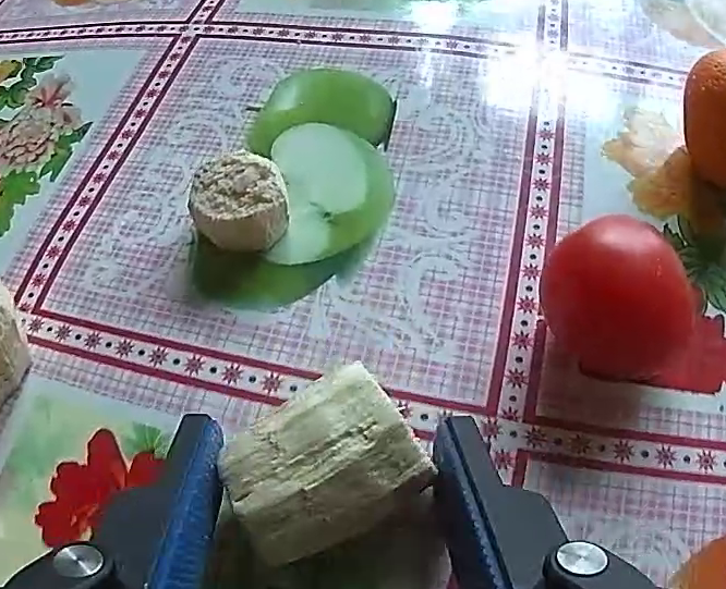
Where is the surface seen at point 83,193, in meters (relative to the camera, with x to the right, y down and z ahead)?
(-0.081, -0.029, 0.182)

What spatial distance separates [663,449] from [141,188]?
15.0cm

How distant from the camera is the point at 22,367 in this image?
0.147 metres

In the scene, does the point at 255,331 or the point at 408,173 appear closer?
the point at 255,331

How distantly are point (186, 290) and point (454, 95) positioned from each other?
0.314 ft

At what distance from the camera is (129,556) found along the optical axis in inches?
3.17

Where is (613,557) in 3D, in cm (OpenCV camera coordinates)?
(3.4, 3.5, 8.1)

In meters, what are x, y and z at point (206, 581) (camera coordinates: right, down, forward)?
(-0.030, 0.057, 0.121)

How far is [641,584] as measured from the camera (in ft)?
0.245

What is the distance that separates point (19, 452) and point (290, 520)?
0.242 feet

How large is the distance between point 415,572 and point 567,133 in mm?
123

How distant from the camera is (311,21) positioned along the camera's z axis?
21.7 cm

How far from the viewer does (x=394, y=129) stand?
0.185 m

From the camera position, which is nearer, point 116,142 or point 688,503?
point 688,503

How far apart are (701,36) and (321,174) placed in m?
0.140

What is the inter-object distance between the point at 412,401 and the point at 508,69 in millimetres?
112

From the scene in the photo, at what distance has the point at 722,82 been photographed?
14.5cm

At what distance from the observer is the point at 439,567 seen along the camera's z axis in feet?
0.394

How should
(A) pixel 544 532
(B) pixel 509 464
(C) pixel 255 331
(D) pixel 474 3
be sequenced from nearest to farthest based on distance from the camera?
1. (A) pixel 544 532
2. (B) pixel 509 464
3. (C) pixel 255 331
4. (D) pixel 474 3

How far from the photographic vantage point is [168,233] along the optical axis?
171mm

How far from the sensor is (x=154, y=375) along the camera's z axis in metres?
0.148

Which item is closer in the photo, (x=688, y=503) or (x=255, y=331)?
(x=688, y=503)

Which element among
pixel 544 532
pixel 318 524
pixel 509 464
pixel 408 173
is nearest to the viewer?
pixel 544 532
